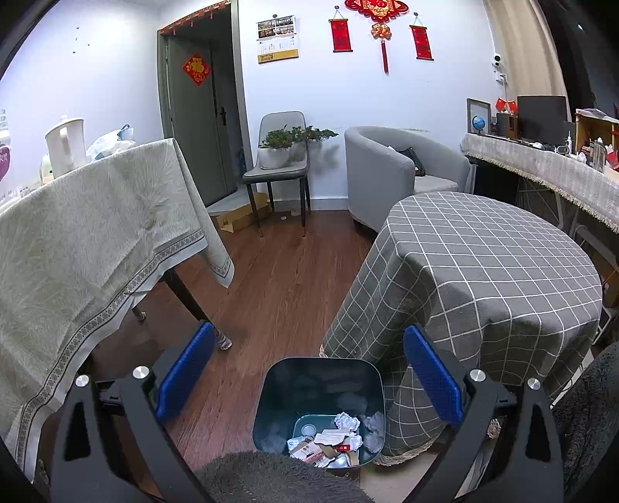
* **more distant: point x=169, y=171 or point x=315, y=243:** point x=315, y=243
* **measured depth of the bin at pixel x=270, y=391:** 42.2 centimetres
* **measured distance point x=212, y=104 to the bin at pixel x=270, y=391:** 280.9 centimetres
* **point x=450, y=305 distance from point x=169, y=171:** 57.5 centimetres
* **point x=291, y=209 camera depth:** 197.2 centimetres
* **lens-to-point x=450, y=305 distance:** 23.7 centimetres
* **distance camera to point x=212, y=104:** 213.5 centimetres
